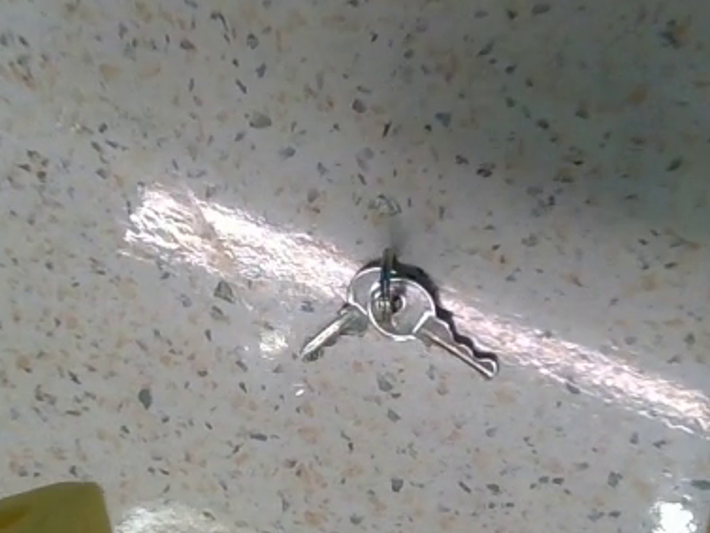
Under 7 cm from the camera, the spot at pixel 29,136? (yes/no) No
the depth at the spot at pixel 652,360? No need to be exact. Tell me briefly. Depth: 14 cm.
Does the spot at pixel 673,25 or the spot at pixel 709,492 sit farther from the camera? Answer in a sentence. The more distant is the spot at pixel 709,492.
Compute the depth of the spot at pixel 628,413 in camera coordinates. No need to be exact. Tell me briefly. Approximately 15 cm.
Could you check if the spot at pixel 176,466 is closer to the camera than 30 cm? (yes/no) Yes
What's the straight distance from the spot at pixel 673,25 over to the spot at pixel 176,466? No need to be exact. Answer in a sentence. They're about 14 cm apart.
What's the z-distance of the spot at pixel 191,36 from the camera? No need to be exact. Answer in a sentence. It's roughly 15 cm from the lens.
